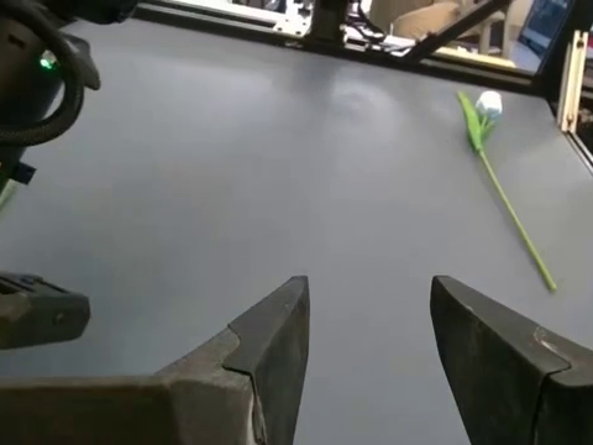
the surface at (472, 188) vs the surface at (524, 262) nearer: The surface at (524, 262).
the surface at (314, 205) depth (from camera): 35.6 centimetres.
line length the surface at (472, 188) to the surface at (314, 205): 17.5 centimetres.
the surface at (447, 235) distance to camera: 34.2 centimetres.
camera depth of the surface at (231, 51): 61.4 centimetres.
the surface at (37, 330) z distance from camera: 17.0 centimetres.
